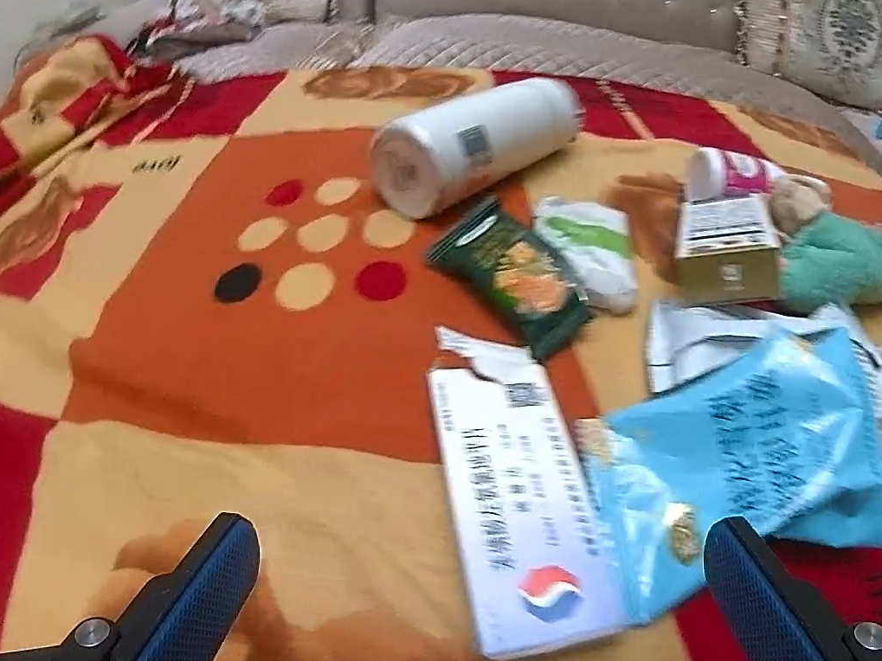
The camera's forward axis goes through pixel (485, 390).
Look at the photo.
Operator: Give the 3D coordinates of the green snack packet relative to the camera origin, in centimetres, with the axis convention x right, y down, z forward.
Robot: (0.4, -6.1, 25.6)
